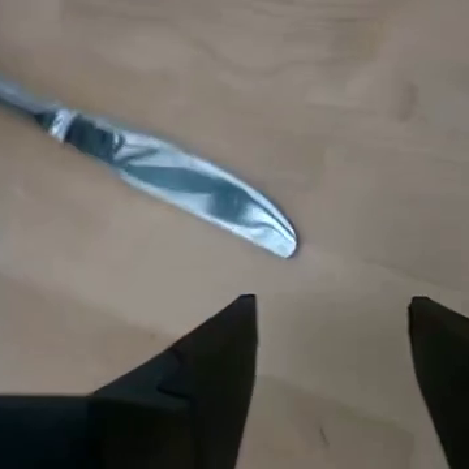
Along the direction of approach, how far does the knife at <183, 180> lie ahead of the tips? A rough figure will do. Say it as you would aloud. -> six centimetres
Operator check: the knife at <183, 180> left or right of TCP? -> left
